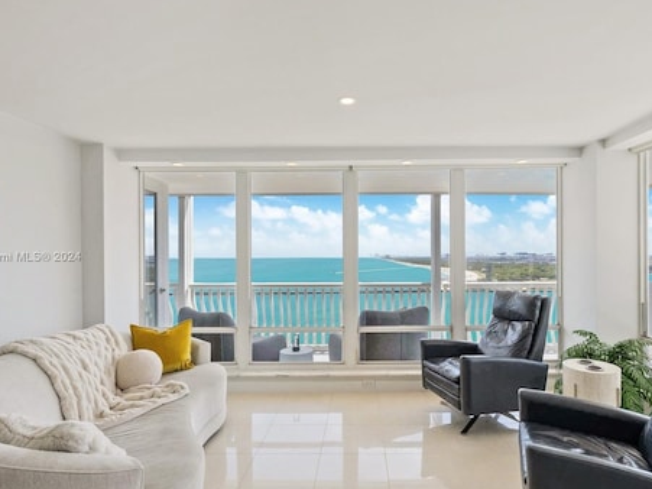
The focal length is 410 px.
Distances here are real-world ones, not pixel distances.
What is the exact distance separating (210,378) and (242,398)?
0.97 metres

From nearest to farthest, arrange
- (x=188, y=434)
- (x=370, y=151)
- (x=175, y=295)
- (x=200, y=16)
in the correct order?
(x=200, y=16) < (x=188, y=434) < (x=370, y=151) < (x=175, y=295)

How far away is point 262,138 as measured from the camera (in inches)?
148

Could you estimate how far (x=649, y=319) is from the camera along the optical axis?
3461 mm

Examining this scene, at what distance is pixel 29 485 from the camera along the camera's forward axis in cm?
149

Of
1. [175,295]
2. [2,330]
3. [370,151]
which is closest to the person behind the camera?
[2,330]

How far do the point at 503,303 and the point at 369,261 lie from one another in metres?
1.46

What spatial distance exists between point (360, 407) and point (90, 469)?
2.62m

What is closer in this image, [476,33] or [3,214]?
[476,33]

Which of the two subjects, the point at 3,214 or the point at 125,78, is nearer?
the point at 125,78

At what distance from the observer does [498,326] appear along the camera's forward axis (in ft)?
12.2

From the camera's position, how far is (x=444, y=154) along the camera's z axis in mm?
3963

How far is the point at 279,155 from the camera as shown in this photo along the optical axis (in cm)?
411

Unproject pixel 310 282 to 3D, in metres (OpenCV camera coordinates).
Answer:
(-0.16, 0.43, 4.56)

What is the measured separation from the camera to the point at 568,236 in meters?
4.08

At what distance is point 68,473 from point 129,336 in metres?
2.10

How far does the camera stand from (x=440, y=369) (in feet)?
11.3

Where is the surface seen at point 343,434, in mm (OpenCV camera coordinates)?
(147, 1502, 3170)

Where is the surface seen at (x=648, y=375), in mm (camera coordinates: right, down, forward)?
(2487, 1008, 2918)

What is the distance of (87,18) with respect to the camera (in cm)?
192

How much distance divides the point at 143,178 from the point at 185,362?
2233 millimetres

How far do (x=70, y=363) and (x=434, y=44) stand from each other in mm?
2804

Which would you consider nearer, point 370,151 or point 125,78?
point 125,78
